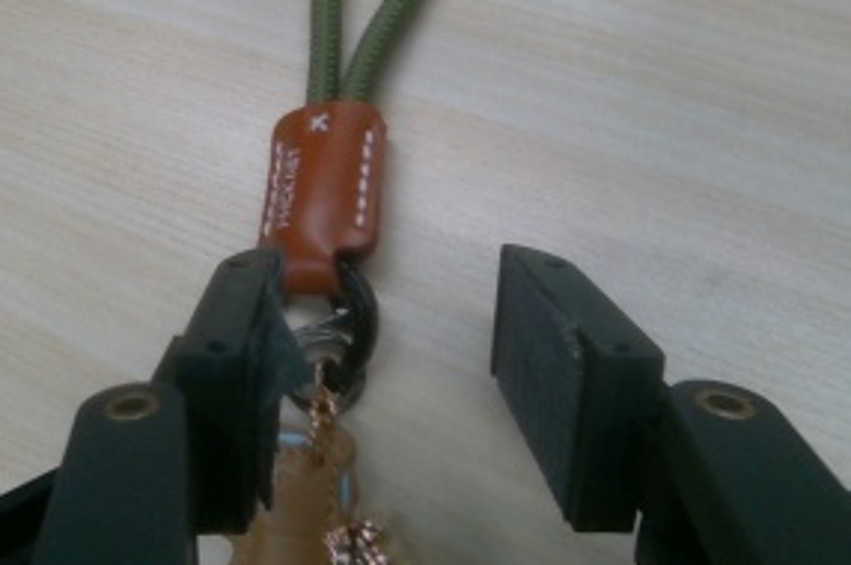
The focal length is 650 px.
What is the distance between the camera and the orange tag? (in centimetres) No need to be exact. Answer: Its depth is about 13 centimeters.
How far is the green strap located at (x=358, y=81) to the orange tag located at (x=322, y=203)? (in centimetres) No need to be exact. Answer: Somewhere around 3 centimeters.
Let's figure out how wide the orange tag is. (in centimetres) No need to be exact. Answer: 2 centimeters wide.
